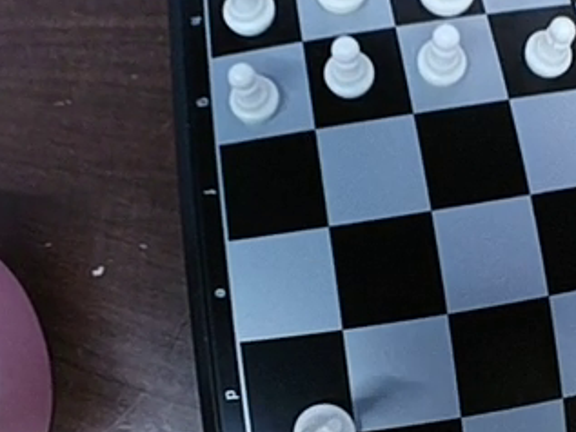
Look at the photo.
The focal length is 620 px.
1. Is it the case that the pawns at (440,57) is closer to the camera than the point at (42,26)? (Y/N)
Y
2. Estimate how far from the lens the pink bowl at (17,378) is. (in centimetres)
18.5
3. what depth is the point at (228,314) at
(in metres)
0.187
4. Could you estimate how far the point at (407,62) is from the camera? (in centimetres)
19.3
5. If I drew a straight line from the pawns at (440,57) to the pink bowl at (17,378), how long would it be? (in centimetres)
16.9
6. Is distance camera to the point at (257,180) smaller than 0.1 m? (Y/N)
N
